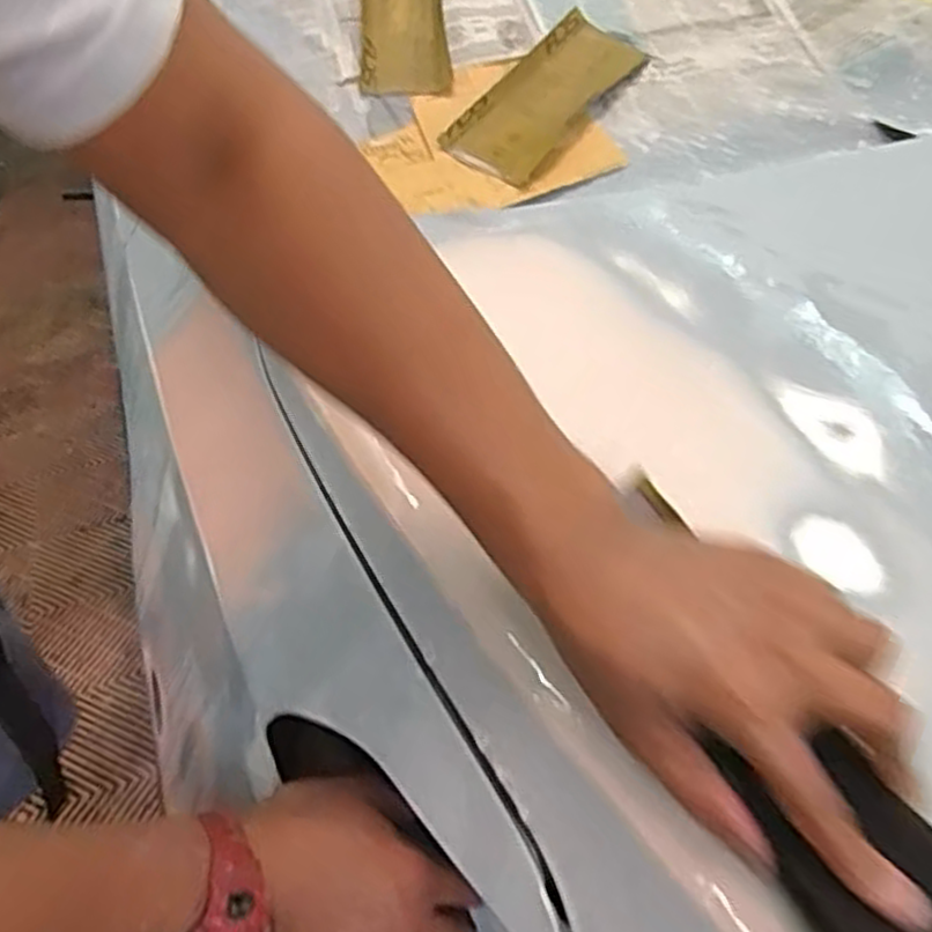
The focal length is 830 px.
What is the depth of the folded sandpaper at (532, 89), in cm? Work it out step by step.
Opposite edges: (474, 169), (611, 32)
Real span ≈ 18.3 cm
Span in the image = sqrt((611 - 474)^2 + (169 - 32)^2) = 194 px
Distance from the camera = focal length * real span / span in the image = 830 * 18.3 / 194 = 78.3 cm
